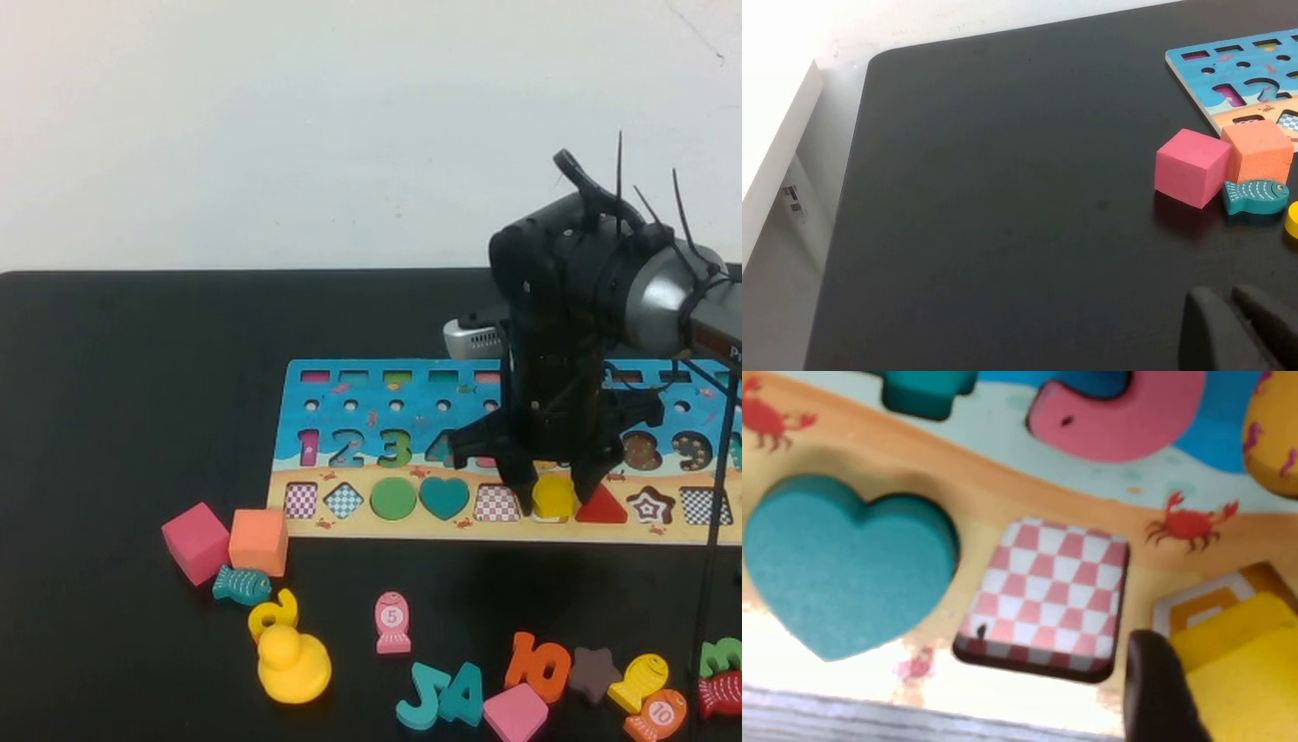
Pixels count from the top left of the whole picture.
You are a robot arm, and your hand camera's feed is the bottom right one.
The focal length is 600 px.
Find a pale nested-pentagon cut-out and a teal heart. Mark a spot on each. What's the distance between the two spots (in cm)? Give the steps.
Pale nested-pentagon cut-out: at (1201, 607), depth ≈ 12.3 cm
Teal heart: at (842, 563), depth ≈ 10.8 cm
Offset across the image ≈ 6.9 cm
Depth offset = 12.3 − 10.8 = 1.5 cm
Total distance = √(offset across the image² + depth offset²) = √(6.9² + 1.5²) = 7.1 cm
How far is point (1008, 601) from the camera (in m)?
0.126
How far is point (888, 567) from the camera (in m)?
0.109
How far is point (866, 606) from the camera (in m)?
0.112
